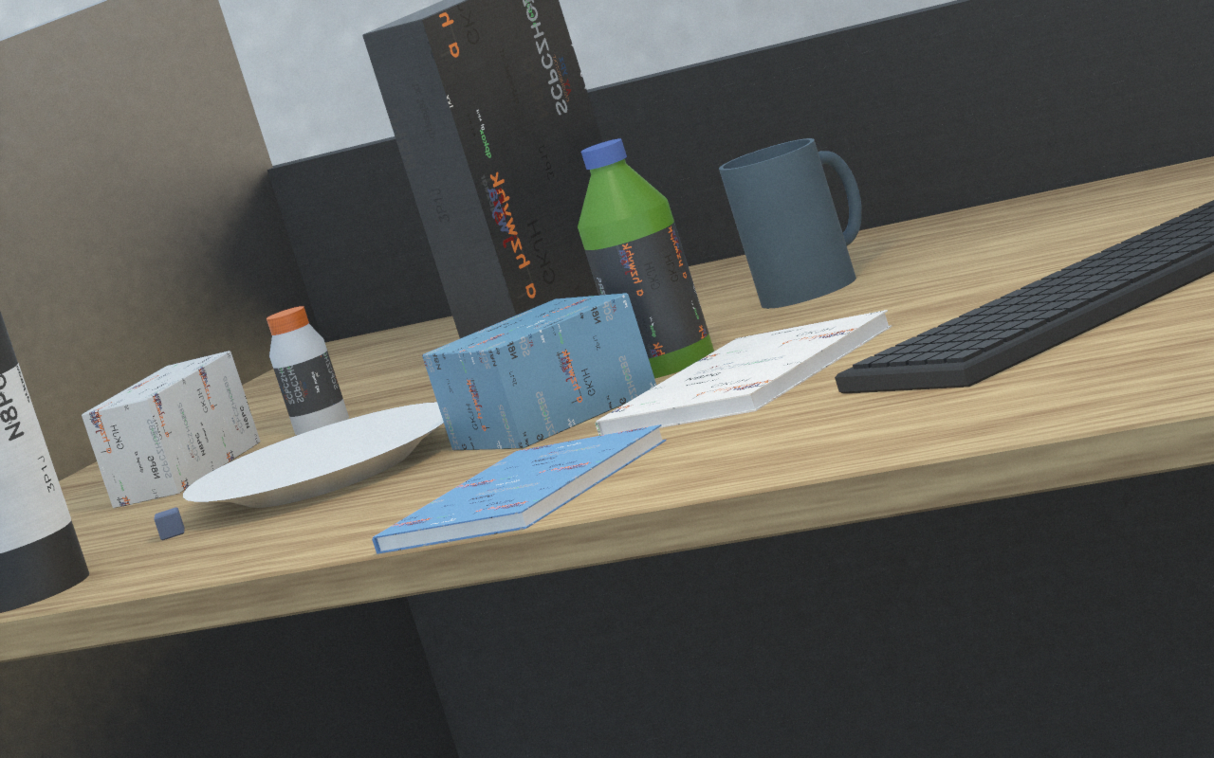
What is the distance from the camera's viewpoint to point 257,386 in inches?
140.77

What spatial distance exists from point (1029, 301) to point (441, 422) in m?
0.466

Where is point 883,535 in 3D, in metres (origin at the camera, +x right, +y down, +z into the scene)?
(0.225, 0.128, 3.473)

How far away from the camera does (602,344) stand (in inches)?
116.03

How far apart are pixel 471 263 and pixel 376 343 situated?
0.429 metres

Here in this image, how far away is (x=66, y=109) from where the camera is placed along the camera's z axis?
3481 millimetres

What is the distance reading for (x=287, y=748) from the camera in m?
3.581

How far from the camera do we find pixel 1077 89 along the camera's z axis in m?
3.260

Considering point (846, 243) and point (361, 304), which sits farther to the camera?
point (361, 304)

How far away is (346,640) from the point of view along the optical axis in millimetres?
3669

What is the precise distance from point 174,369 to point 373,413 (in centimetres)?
21.6

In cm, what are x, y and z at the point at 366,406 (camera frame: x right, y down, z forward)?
(-18.6, 2.2, 329.1)

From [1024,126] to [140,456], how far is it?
727 millimetres

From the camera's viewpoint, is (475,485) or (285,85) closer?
(475,485)

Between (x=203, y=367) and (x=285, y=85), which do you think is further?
(x=285, y=85)

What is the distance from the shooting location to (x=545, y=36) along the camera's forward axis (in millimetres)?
3275

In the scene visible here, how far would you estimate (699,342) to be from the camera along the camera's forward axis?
3.025m

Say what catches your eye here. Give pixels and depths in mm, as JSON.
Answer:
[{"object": "keyboard", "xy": [1044, 311], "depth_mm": 2719}, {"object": "bottle", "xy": [304, 372], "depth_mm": 3241}]
